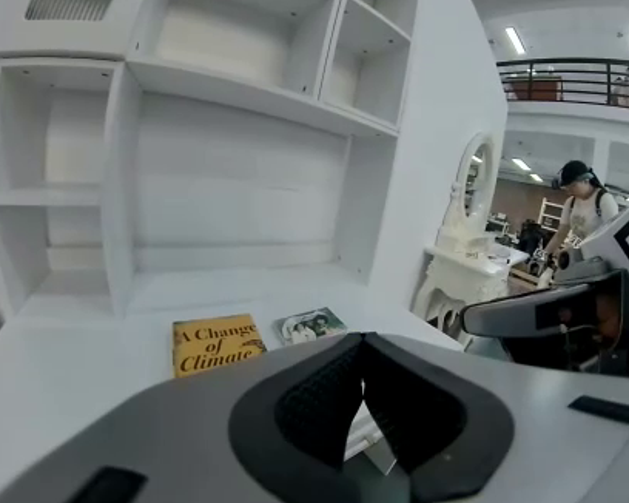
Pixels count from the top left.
Query: The spot at pixel x=228, y=252 is how far from the camera in inches? Format: JSON
Result: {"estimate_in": 29.8}
Query: Tell me how far it is between the spot at pixel x=441, y=298 and the spot at pixel x=285, y=239. In inches, please. Format: JSON
Result: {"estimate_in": 44.2}
Query: In this image, which is closer: the spot at pixel x=537, y=230 or the spot at pixel x=162, y=351? Format: JSON
Result: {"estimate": "spot at pixel x=162, y=351"}
Query: Kindly provide the distance between the spot at pixel x=537, y=230 and the spot at pixel x=511, y=367. In inches, please. Format: JSON
Result: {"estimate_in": 208.5}
Query: Quick one: depth of the spot at pixel x=441, y=298 in inches? Format: JSON
Result: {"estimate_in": 54.3}
Query: The spot at pixel x=461, y=107 is how far from the camera in inches? Format: JSON
Result: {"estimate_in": 42.6}
Query: How far is it from the spot at pixel x=461, y=107 over to the spot at pixel x=162, y=351 in inches? Format: JSON
Result: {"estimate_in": 68.2}
Query: Distance of the spot at pixel x=511, y=367 from the lens in inches? Format: JSON
Result: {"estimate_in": 2.2}
